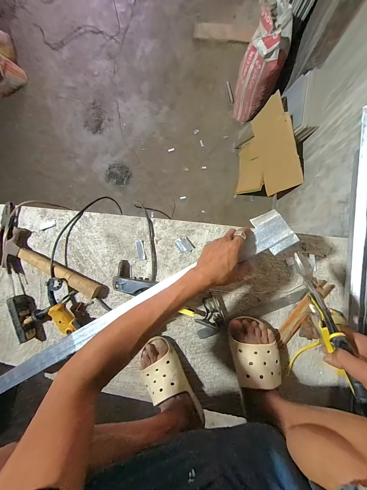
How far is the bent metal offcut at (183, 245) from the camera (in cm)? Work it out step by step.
Endpoints: (178, 238), (189, 252)
Actual size: about 4.8 cm
Size in pixels = sqrt((189 - 178)^2 + (252 - 238)^2) = 18 px
Focal length: about 190 px
Depth = focal length * actual size / size in pixels = 190 * 4.8 / 18 = 50.7 cm
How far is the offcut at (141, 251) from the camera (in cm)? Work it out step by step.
Endpoints: (138, 239), (142, 260)
Actual size: about 6.1 cm
Size in pixels = sqrt((142 - 138)^2 + (260 - 239)^2) = 21 px
Depth = focal length * actual size / size in pixels = 190 * 6.1 / 21 = 55.2 cm
